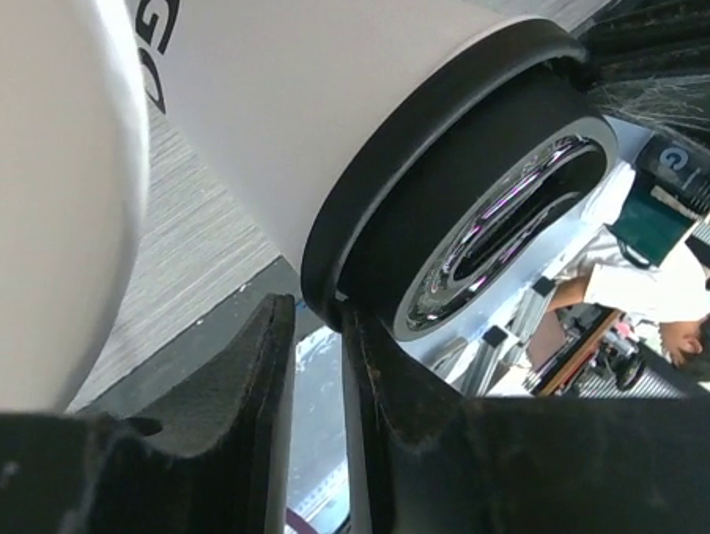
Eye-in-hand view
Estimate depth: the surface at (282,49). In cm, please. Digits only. 14
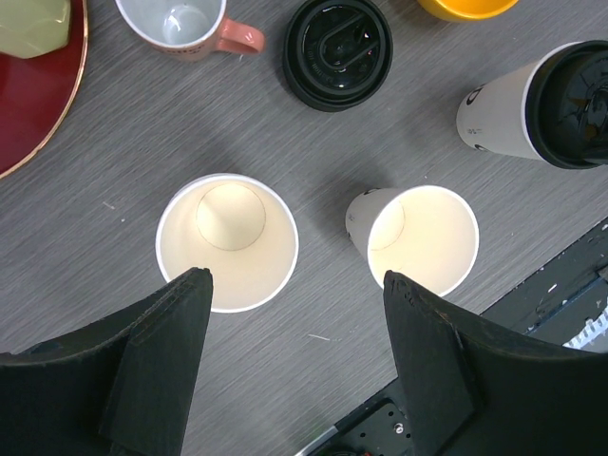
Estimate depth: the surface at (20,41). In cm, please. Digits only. 24
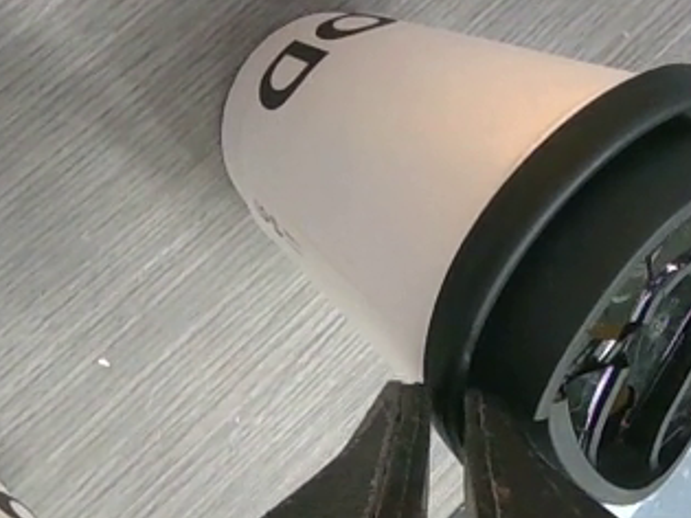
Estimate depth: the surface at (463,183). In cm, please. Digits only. 15
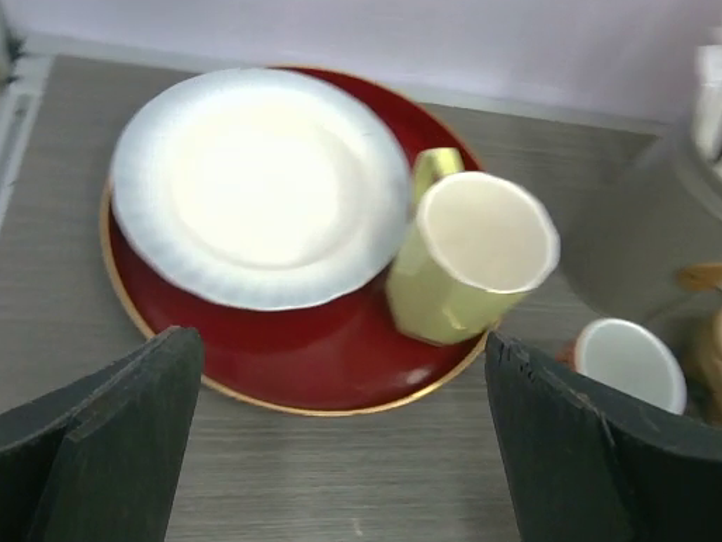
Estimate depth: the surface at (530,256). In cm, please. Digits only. 33
